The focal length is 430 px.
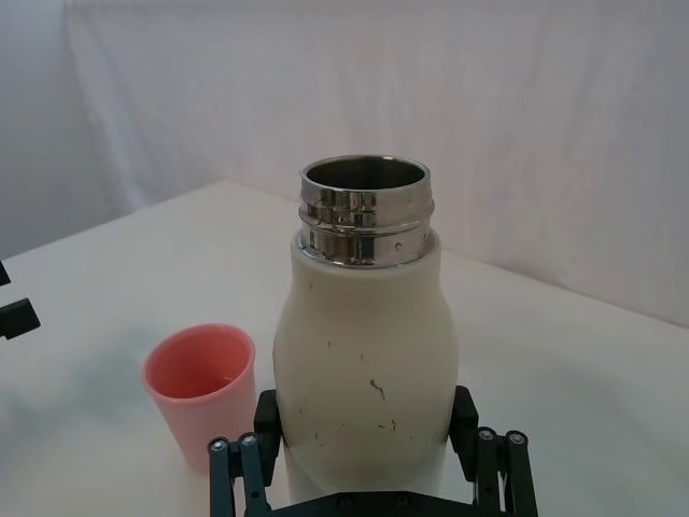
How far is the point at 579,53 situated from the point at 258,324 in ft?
1.237

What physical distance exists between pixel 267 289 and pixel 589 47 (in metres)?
0.378

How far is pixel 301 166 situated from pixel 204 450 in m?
0.440

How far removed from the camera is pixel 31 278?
0.504 metres

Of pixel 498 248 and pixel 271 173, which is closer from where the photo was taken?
pixel 498 248

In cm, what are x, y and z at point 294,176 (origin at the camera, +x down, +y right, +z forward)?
(-13.4, -8.0, 63.7)

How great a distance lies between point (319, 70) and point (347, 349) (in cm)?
47.9

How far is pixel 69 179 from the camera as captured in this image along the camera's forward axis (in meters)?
0.905

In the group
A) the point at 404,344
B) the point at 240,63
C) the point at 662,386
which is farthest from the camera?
the point at 240,63

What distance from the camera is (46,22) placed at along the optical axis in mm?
786

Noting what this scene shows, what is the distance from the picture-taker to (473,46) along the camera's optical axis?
1.326 feet

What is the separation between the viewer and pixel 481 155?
1.473 feet

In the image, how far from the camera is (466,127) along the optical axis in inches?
17.50

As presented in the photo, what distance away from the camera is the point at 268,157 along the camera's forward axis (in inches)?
25.72

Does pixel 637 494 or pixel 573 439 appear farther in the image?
pixel 573 439

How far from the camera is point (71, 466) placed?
0.291m

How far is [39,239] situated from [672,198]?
1.085 meters

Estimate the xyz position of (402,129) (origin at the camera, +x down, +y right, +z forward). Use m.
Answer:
(-0.157, 0.063, 0.491)

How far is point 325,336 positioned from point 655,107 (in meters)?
0.365

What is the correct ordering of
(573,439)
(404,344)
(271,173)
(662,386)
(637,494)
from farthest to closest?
(271,173) → (662,386) → (573,439) → (637,494) → (404,344)

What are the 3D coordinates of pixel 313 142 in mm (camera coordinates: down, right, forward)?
(-169, -47, 583)

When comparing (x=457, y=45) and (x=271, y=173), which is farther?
(x=271, y=173)

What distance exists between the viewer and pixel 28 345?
40.0cm
